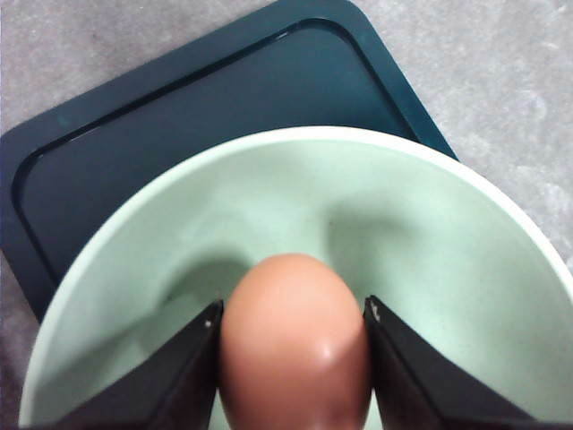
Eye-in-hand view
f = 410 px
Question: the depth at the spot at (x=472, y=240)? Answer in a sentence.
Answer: From where the picture was taken, the spot at (x=472, y=240) is about 0.113m away.

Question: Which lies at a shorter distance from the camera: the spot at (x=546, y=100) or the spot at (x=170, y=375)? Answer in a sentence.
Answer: Between the spot at (x=546, y=100) and the spot at (x=170, y=375), the lens is nearest to the spot at (x=170, y=375).

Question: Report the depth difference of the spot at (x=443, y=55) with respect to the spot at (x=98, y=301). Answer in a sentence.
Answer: Seen from the camera, the spot at (x=443, y=55) lies further off than the spot at (x=98, y=301) by about 0.076m.

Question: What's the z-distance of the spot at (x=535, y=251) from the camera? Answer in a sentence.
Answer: From where the picture was taken, the spot at (x=535, y=251) is about 0.101m away.

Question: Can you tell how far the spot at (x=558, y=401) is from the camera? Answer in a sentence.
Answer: The camera depth at the spot at (x=558, y=401) is 0.100m.

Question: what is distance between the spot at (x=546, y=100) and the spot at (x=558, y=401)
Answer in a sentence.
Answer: The spot at (x=558, y=401) lies at a distance from the spot at (x=546, y=100) of about 0.131m.

